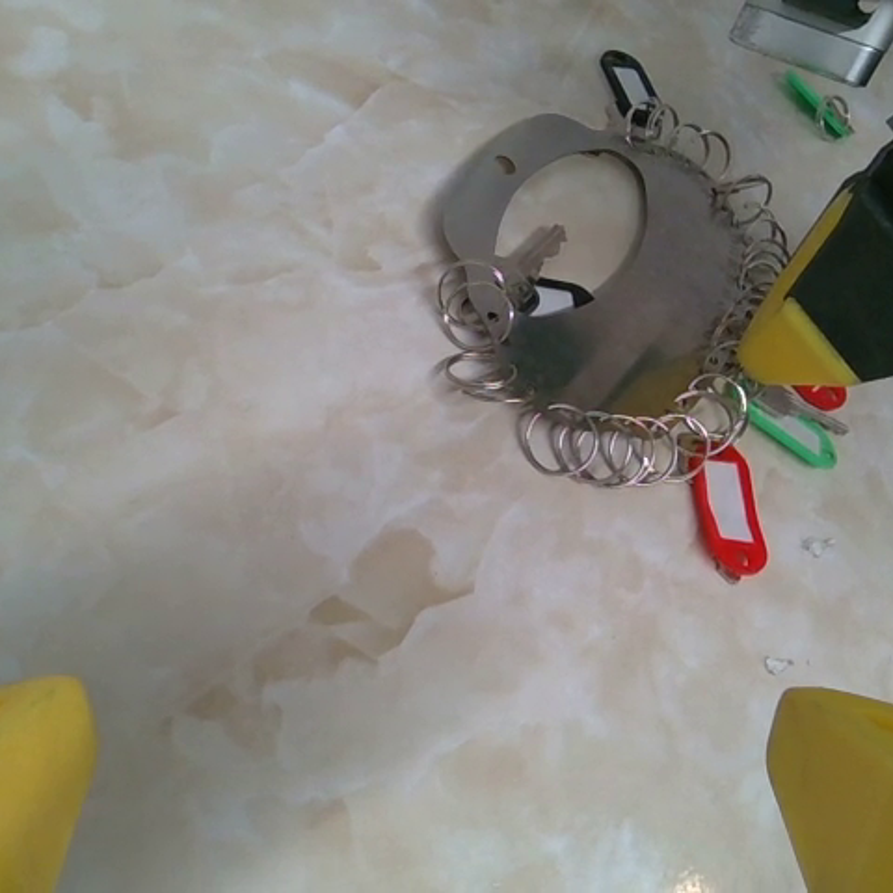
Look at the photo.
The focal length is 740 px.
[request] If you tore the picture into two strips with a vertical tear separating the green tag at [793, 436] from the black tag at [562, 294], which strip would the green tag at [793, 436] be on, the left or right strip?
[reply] Right.
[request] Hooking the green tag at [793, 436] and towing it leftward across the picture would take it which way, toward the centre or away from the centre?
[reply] Toward the centre.
